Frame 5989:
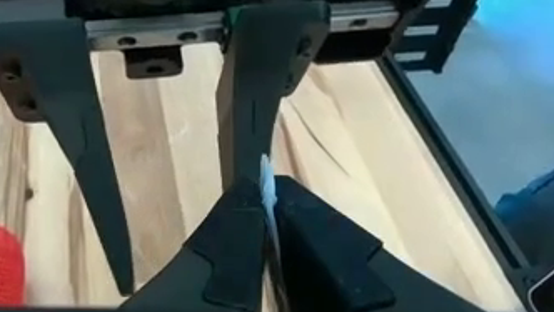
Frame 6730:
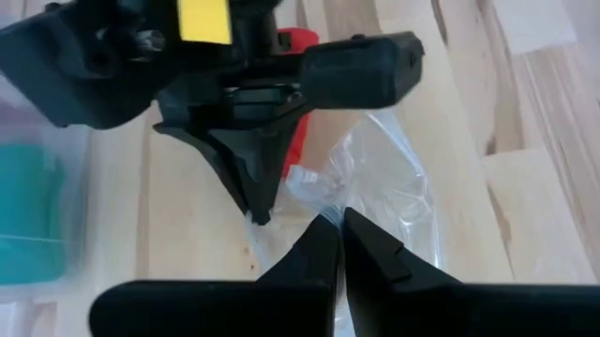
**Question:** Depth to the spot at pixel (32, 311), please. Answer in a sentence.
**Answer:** The spot at pixel (32, 311) has a depth from the camera of 25.8 cm.

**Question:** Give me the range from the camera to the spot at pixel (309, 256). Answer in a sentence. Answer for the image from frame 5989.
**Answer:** From the lens, the spot at pixel (309, 256) is about 7.3 cm away.

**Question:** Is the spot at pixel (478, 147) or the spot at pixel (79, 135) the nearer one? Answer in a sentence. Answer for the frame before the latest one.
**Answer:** Between the spot at pixel (478, 147) and the spot at pixel (79, 135), the one that comes first in depth is the spot at pixel (79, 135).

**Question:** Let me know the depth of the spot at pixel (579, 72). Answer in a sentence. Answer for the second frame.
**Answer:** The image puts the spot at pixel (579, 72) at a depth of 21.8 cm.

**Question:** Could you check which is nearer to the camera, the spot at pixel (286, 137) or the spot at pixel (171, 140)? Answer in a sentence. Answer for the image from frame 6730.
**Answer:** Out of the spot at pixel (286, 137) and the spot at pixel (171, 140), closest to the camera is the spot at pixel (286, 137).

